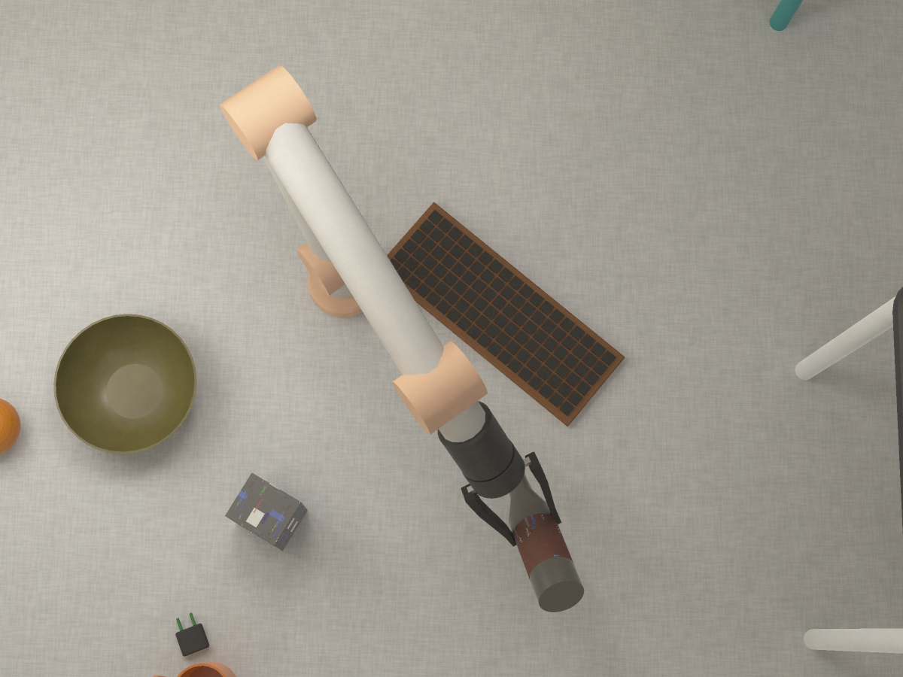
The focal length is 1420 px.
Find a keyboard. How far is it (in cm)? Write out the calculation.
Location: (503, 314)
Edge pixels: (405, 235), (596, 391)
Apparent size = √((596 - 405)² + (391 - 235)²) = 247 px
Physical size ≈ 35.5 cm
Distance = focal length × physical size / apparent size = 1420 × 35.5 / 247 = 204.1 cm
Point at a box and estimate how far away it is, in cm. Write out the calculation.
Location: (266, 511)
Edge pixels: (238, 494), (296, 529)
Apparent size = √((296 - 238)² + (529 - 494)²) = 68 px
Physical size ≈ 9.4 cm
Distance = focal length × physical size / apparent size = 1420 × 9.4 / 68 = 196.3 cm
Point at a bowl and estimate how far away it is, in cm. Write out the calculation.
Location: (125, 384)
Edge pixels: (74, 434), (175, 333)
Apparent size = √((175 - 74)² + (434 - 333)²) = 143 px
Physical size ≈ 19.5 cm
Distance = focal length × physical size / apparent size = 1420 × 19.5 / 143 = 193.6 cm
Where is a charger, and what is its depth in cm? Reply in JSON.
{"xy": [191, 638], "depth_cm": 193.7}
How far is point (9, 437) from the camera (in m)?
1.943
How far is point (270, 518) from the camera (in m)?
1.862
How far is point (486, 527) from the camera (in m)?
1.993
